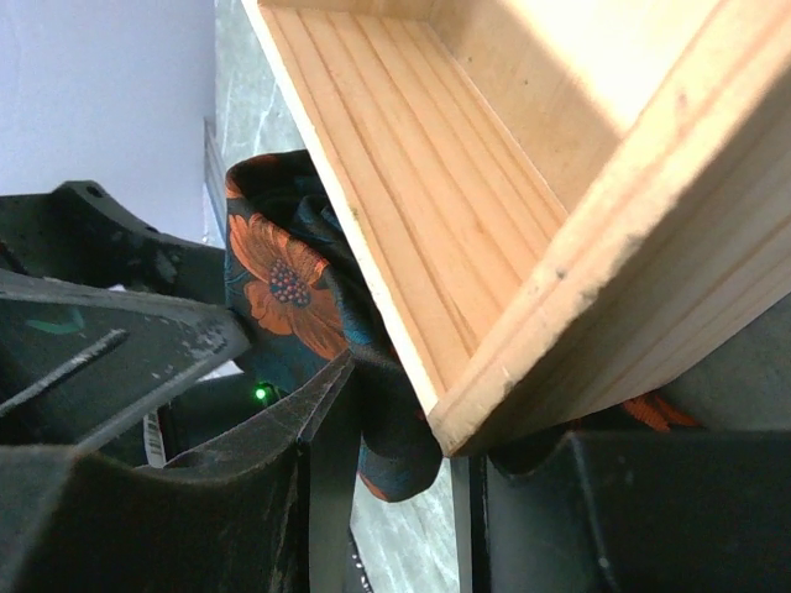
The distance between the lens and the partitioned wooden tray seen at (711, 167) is 1.5 inches.
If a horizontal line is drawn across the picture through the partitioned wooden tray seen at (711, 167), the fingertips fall below it.
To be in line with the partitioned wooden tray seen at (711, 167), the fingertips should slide 1.1 inches right.
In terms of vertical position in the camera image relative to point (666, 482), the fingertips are further up.
